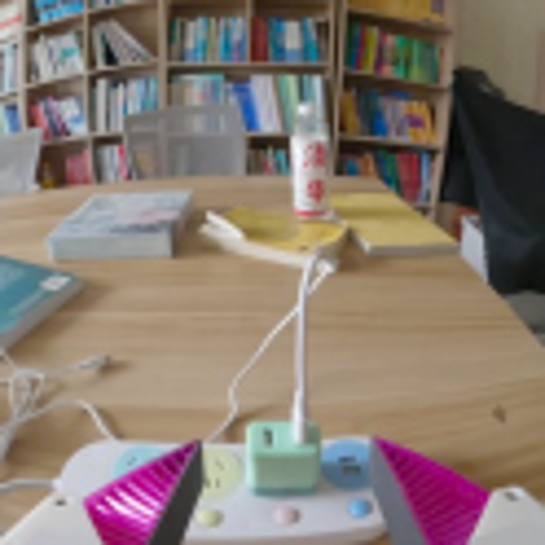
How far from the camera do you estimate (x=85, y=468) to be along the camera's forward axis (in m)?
0.21

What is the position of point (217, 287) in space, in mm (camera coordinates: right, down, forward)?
(-70, 19, 485)

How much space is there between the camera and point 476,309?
45.2 cm

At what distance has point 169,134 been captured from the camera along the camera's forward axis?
1.37 m

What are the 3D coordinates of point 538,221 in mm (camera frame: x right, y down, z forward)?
(1259, -264, 1496)

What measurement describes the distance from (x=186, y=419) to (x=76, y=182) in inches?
76.70

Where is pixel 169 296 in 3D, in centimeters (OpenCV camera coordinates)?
(-12.7, 2.9, 46.3)

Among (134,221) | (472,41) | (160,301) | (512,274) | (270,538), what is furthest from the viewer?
(472,41)

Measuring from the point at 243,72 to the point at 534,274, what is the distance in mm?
1674

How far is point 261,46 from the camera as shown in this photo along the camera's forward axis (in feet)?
5.34

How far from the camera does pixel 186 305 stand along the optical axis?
0.45 metres

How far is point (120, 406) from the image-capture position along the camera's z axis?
0.30 m

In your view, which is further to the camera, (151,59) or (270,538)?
(151,59)

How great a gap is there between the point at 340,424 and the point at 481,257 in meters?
1.74

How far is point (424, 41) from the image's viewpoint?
1655mm

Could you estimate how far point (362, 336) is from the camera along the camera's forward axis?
40.3cm

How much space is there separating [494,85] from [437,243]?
197.9 centimetres

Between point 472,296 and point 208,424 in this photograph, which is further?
point 472,296

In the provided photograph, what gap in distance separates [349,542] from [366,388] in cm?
15.7

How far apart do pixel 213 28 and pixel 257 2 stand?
259 millimetres

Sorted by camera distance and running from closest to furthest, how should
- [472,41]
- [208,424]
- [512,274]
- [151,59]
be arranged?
[208,424]
[512,274]
[151,59]
[472,41]

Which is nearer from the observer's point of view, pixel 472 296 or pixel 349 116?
pixel 472 296

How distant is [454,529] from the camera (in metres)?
0.08
